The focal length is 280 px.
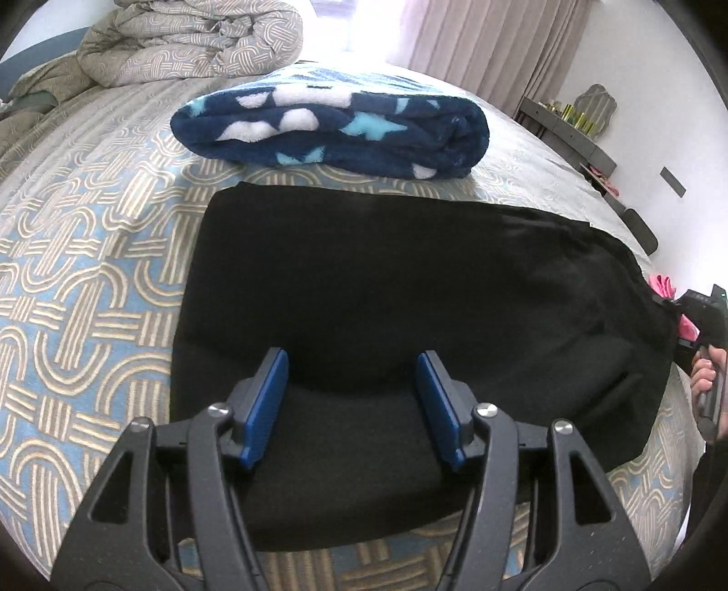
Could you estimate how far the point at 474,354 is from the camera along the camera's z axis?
5.35 inches

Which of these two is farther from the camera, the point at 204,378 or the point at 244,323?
the point at 244,323

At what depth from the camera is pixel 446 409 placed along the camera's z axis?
8.1 cm

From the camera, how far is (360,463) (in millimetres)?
90

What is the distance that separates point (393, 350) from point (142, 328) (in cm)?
12.4

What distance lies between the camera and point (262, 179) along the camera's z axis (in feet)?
0.654

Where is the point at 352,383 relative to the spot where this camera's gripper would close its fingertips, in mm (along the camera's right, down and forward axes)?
(0, 4, -14)

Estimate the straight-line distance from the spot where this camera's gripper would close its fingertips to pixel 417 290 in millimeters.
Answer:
54

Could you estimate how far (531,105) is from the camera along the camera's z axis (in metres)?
1.588

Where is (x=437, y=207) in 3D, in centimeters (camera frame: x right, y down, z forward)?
(6.3, -6.3, 19.8)

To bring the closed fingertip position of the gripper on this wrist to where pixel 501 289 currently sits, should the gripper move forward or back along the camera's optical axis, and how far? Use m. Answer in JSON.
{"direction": "forward", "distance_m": 0.037}

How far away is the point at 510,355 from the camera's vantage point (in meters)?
0.139

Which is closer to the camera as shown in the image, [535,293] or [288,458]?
[288,458]

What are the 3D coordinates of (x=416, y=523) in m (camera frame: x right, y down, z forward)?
(0.024, 0.088, 0.077)

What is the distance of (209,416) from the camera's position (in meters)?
0.069

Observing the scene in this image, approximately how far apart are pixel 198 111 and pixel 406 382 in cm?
22.6

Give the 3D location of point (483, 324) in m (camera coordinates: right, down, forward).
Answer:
(0.075, 0.019, 0.148)

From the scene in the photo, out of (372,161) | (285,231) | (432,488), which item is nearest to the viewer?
(432,488)

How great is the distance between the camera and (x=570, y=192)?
17.02 inches

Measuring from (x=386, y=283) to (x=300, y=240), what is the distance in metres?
0.053

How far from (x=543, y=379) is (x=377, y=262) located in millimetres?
120

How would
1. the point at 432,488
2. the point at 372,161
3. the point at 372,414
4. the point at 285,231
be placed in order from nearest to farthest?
1. the point at 432,488
2. the point at 372,414
3. the point at 285,231
4. the point at 372,161

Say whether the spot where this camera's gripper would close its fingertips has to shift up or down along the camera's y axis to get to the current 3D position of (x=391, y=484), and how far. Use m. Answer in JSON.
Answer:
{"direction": "down", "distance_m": 0.035}

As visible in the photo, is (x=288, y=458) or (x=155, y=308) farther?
(x=155, y=308)

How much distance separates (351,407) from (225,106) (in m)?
0.211

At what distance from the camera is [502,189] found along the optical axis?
0.297 meters

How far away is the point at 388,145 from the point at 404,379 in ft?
0.579
